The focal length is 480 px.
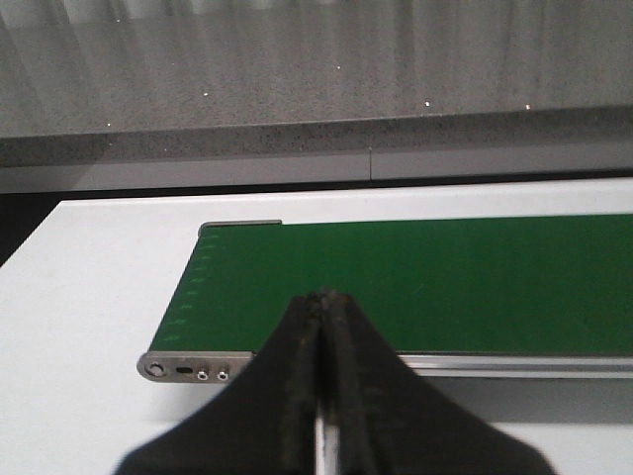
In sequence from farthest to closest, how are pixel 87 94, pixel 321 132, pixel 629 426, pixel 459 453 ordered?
pixel 87 94 → pixel 321 132 → pixel 629 426 → pixel 459 453

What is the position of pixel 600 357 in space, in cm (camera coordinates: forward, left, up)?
(30.5, -17.7, -8.9)

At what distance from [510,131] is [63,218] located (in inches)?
21.81

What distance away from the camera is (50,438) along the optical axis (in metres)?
0.36

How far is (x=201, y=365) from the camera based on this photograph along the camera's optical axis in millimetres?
328

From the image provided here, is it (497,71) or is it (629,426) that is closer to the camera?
(629,426)

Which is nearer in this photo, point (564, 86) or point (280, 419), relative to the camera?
point (280, 419)

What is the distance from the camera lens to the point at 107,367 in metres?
0.41

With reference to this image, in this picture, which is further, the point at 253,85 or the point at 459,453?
the point at 253,85

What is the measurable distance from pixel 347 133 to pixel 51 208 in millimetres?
418

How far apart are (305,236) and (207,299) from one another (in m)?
0.10

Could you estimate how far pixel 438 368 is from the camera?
319 mm

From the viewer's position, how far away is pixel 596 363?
30.7 centimetres

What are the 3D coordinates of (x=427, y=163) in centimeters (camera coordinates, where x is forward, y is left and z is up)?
(59.8, -13.6, 6.4)

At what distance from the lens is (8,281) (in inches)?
20.43

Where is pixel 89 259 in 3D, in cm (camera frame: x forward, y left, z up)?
(54.2, 25.3, -4.9)

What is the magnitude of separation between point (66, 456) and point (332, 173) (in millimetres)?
402

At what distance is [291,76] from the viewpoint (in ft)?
2.30

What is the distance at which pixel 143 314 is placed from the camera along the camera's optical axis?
464mm

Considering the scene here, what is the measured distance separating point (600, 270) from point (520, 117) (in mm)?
238

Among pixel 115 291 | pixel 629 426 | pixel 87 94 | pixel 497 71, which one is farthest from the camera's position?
pixel 87 94

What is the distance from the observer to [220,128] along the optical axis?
0.58 metres

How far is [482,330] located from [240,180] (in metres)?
0.39
